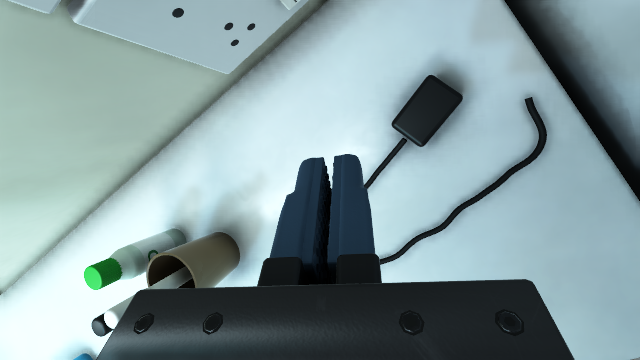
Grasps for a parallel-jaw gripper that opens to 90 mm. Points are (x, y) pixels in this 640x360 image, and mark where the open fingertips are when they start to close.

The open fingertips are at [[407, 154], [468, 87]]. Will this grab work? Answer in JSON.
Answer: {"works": true}

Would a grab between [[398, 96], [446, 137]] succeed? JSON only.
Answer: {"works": true}

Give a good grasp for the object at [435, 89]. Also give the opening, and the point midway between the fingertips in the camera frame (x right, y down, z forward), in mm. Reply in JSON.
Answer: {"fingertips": [[400, 95], [450, 131]], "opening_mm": 63, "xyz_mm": [107, -68, 289]}

